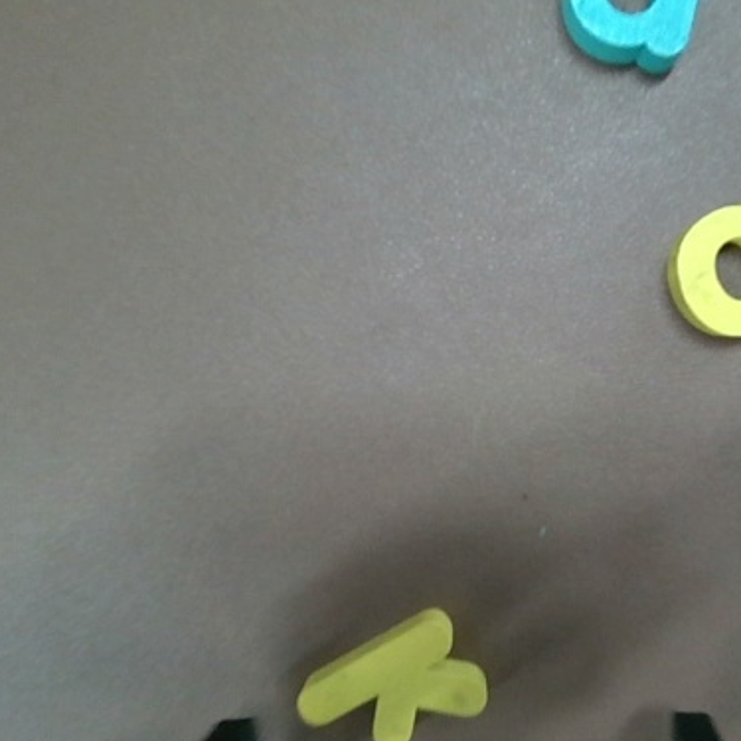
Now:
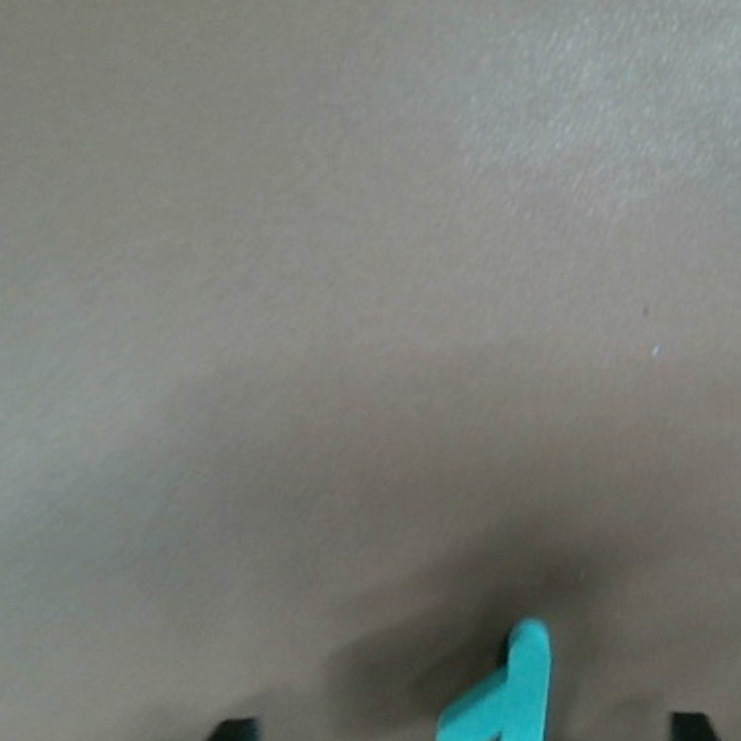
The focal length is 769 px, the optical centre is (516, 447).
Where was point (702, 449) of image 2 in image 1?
[610, 611]
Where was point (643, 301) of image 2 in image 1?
[522, 488]
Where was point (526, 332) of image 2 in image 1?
[419, 539]
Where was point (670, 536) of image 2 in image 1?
[599, 698]
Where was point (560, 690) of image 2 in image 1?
out of view
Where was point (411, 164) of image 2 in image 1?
[278, 409]
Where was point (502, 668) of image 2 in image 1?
out of view
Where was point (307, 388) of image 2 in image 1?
[221, 633]
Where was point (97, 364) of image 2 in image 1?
[12, 653]
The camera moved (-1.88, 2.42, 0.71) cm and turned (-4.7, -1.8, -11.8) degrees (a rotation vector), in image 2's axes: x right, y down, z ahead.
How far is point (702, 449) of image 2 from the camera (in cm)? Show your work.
In image 1: (610, 611)
Lens distortion: small
With the camera's turn undone = (610, 611) rotated by (4.7, 1.8, 11.8) degrees = (604, 565)
Parallax in y = 565 - 449 = 116 px
Pixels from centre = 565 - 447 = 118 px
Depth = (focal length × move down - pixels from centre × move ahead) / parallax = (769 × 2.42 - 118 × 0.71) / 116 = (1860.98 - 83.78) / 116 = 1777.2 / 116 = 15.3 cm
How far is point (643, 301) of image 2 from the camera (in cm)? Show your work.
In image 1: (522, 488)
Lens distortion: small
With the camera's turn undone = (522, 488) rotated by (4.7, 1.8, 11.8) degrees = (544, 428)
Parallax in y = 428 - 301 = 127 px
Pixels from centre = 428 - 447 = -19 px
Depth = (focal length × move down - pixels from centre × move ahead) / parallax = (769 × 2.42 - (-19) × 0.71) / 127 = (1860.98 - (-13.49)) / 127 = 1874.47 / 127 = 14.8 cm
